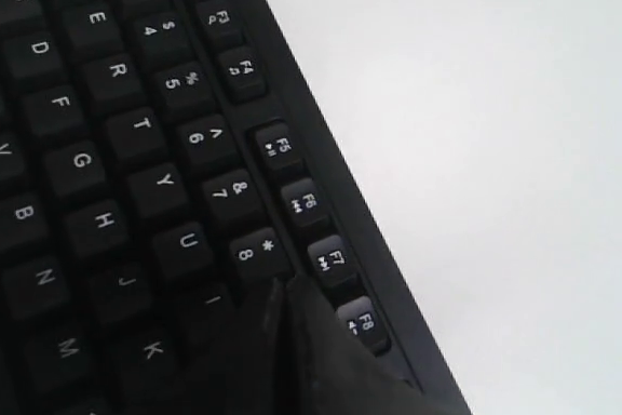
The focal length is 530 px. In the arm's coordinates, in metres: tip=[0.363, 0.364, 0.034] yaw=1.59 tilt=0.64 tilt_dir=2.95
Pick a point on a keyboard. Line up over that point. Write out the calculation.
Keyboard: at (139, 166)
Going straight down, the gripper lands at: (265, 343)
Offset right in the image ≈ -0.038 m
Offset up in the image ≈ 0.049 m
Image right, in the arm's axes = (cos(yaw), sin(yaw)) = (cos(1.59), sin(1.59)) = (-0.019, 1.000)
Image up, in the arm's axes = (-sin(yaw), cos(yaw)) = (-1.000, -0.019)
Move = offset right * image right + offset up * image up = -0.038 * (-0.019, 1.000) + 0.049 * (-1.000, -0.019) = (-0.048, -0.039) m
Goal = tip + move = (0.363, 0.364) + (-0.048, -0.039) = (0.315, 0.325) m
Distance to move = sqrt((-0.048)^2 + (-0.039)^2) = 0.062 m
Lined up already (within 0.02 m)? 0.062 >= 0.02, so no
